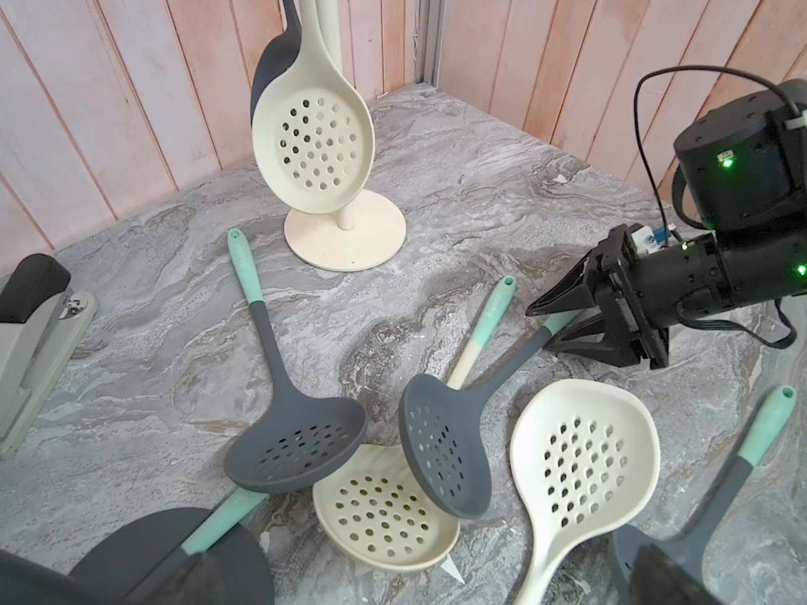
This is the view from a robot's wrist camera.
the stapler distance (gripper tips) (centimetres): 39.1
